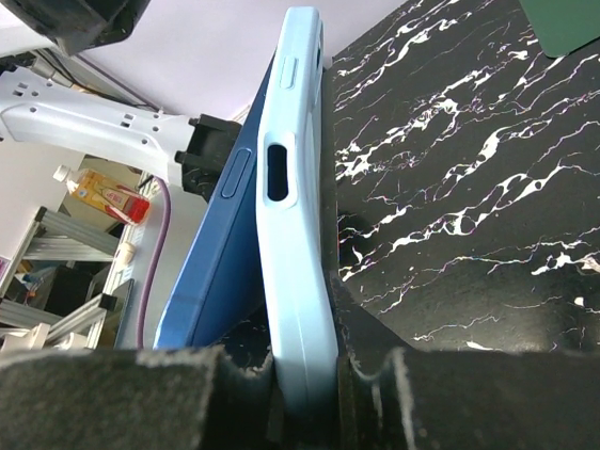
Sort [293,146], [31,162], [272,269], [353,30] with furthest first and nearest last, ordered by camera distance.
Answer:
[31,162]
[353,30]
[293,146]
[272,269]

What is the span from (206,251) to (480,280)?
276mm

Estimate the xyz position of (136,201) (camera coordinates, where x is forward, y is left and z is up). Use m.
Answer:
(0.894, 0.346, 0.051)

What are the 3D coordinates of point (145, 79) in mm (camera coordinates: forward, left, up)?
(750, 275, 260)

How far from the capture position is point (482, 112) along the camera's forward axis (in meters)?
0.39

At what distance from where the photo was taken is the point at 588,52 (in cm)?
33.5

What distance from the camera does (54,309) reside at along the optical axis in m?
2.49

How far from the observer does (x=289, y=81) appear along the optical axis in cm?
12.4

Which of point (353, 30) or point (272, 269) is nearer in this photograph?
point (272, 269)

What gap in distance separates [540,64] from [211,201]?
0.38 meters

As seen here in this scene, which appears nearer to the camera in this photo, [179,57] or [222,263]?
[222,263]

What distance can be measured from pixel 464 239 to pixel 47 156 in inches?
98.19

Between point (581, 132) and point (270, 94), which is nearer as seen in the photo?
point (270, 94)

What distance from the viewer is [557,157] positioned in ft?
1.03

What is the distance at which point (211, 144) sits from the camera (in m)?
0.44

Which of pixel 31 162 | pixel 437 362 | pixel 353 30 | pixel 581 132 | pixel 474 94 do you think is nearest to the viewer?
pixel 437 362

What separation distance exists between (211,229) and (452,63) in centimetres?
43.7

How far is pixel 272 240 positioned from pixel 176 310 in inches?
0.92

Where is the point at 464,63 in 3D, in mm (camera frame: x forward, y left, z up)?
(433, -175, 172)

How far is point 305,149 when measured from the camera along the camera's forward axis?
0.11 m

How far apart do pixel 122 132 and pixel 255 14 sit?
0.34 metres

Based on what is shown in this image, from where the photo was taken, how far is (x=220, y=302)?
0.291 ft

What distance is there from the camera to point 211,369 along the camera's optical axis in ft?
0.13
